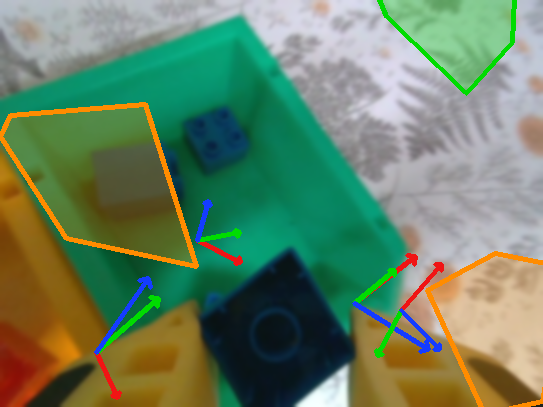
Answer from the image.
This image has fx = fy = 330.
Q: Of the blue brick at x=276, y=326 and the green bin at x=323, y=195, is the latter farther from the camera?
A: yes
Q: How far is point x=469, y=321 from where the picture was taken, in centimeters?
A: 23.5
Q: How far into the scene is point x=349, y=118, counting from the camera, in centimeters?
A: 25.7
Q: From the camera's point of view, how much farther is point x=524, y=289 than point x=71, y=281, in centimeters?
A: 13.4
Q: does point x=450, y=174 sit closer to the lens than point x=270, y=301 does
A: no
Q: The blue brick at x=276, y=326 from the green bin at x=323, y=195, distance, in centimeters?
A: 10.0
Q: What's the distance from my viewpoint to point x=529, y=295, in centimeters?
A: 25.2
